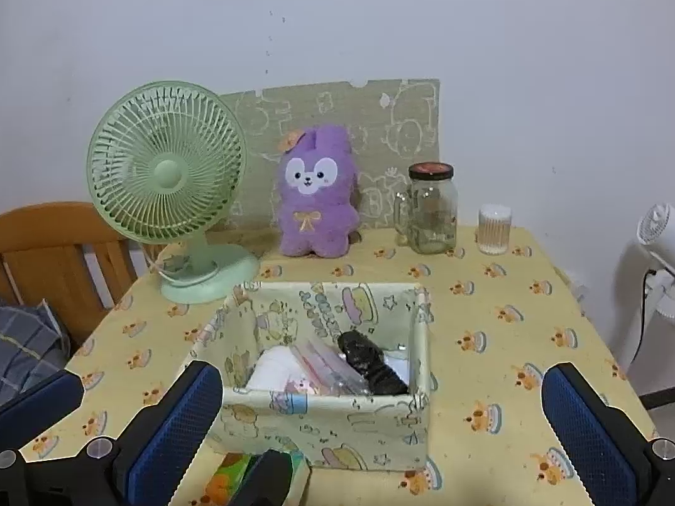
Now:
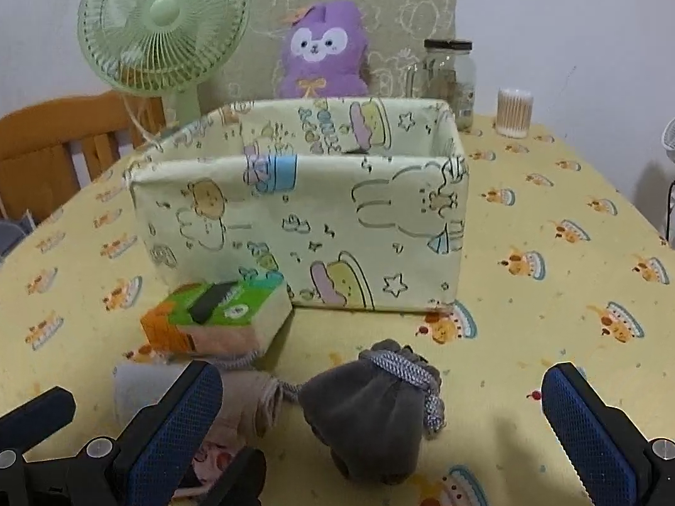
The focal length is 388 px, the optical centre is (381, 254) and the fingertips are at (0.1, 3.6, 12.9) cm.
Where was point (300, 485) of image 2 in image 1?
out of view
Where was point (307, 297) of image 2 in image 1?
[320, 464]
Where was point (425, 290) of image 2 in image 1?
[404, 462]
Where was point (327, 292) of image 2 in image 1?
[334, 462]
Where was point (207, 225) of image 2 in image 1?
[244, 426]
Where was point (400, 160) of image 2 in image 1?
[379, 400]
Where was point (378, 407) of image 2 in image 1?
out of view
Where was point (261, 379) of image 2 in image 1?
out of view
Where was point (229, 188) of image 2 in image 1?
[259, 409]
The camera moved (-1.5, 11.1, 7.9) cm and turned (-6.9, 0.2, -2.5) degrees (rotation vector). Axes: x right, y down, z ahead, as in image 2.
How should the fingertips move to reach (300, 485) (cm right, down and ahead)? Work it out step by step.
Same point in image 1: out of view, so can't triangulate
Depth: about 14.1 cm
Right of the camera: about -3.5 cm
Down from the camera: about 9.8 cm
From the fingertips = (right, down, depth) - fingertips = (-3.5, 9.8, 14.1) - (0.1, 3.6, 12.9) = (-3.6, 6.2, 1.2) cm
Between the fingers? no
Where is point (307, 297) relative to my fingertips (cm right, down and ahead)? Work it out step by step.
Same point in image 1: (320, 464)
Lens distortion: too large to triangulate
Depth: about 22.6 cm
Right of the camera = (x - centre x) * depth / focal length = (307 - 381) * 22.6 / 388 = -4.3 cm
Down from the camera = (y - centre y) * depth / focal length = (297 - 254) * 22.6 / 388 = 2.5 cm
From the fingertips = (right, down, depth) - fingertips = (-4.3, 2.5, 22.6) - (0.1, 3.6, 12.9) = (-4.4, -1.1, 9.7) cm
Between the fingers? no
